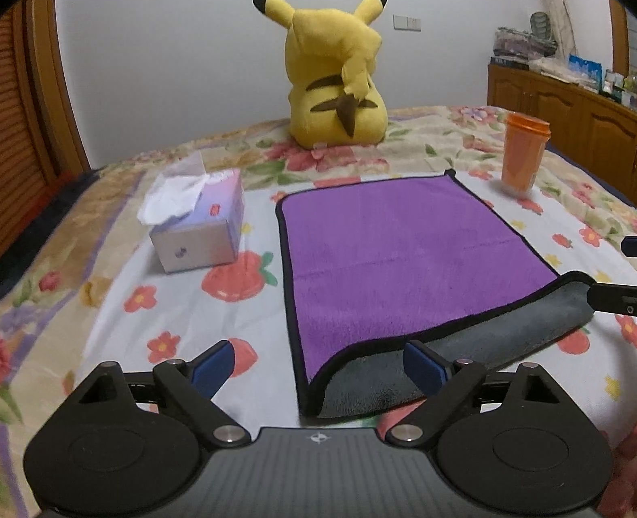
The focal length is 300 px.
Going straight from the tissue box at pixel (197, 226) to the purple towel at pixel (397, 253) covers 207 millimetres.
The range from the camera to the tissue box at pixel (197, 226) is 287 millimetres.
The yellow plush toy at pixel (338, 76) sits 569 millimetres from the camera.
The grey strip at pixel (458, 351) lies at roughly 190 millimetres from the camera.
The straight-line distance between the yellow plush toy at pixel (338, 76) and the orange lidded cup at pixel (521, 154) is 410 millimetres.
The depth at the purple towel at pixel (397, 253) is 305 millimetres.
